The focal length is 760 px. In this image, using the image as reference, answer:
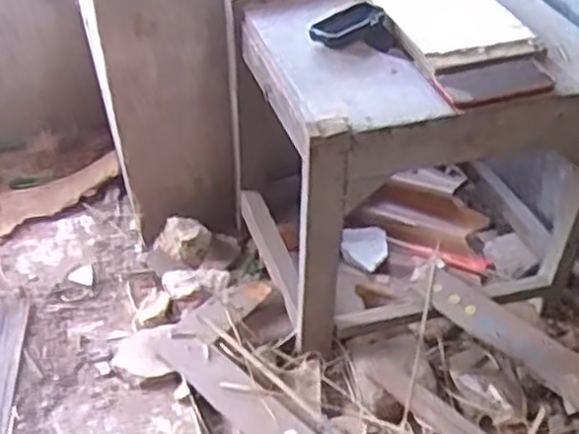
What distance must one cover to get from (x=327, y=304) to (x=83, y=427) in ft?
1.281

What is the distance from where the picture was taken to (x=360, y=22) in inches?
39.99

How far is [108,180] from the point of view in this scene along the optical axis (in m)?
1.480

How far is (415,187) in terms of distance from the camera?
138.2 centimetres

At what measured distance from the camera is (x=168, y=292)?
49.09 inches

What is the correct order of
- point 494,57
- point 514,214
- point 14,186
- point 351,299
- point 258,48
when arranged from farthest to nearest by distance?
point 14,186
point 514,214
point 351,299
point 258,48
point 494,57

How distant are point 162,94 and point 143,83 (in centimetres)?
3.8

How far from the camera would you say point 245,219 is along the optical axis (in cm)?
139.8

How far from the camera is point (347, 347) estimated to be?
1.166 m

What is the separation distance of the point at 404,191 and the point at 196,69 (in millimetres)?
439

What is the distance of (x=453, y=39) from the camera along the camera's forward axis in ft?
3.359

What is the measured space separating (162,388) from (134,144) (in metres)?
0.508

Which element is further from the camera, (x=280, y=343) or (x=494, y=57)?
(x=280, y=343)

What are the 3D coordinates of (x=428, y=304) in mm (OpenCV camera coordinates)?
(209, 131, 1160)

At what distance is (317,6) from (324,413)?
580 mm

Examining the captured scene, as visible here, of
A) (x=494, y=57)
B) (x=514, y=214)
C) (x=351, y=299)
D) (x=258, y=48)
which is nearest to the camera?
(x=494, y=57)

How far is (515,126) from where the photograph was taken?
0.925 metres

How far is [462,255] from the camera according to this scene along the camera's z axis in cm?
130.2

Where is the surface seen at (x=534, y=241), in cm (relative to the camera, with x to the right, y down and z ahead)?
(41.5, 4.1, 131.3)

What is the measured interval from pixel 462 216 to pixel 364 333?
0.315 meters

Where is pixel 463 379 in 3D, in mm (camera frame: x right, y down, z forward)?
(247, 231, 1104)

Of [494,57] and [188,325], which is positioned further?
[188,325]

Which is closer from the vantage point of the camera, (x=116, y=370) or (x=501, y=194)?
(x=116, y=370)
